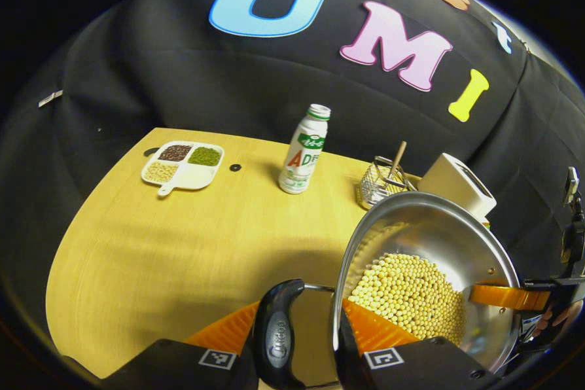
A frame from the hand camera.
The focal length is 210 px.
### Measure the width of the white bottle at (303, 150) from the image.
59 mm.

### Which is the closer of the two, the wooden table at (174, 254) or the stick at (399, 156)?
The wooden table.

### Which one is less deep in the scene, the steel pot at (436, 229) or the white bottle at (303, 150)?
The steel pot.

